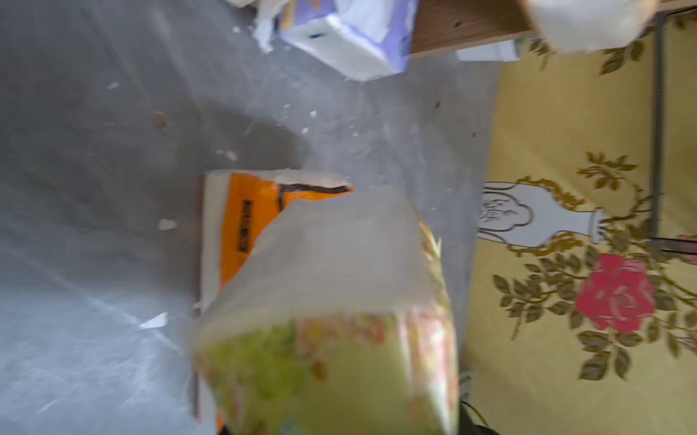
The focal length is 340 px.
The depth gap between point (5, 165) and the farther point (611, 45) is 5.2cm.
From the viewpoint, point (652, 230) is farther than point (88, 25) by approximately 43.9cm.
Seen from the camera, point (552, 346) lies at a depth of 66.2cm.
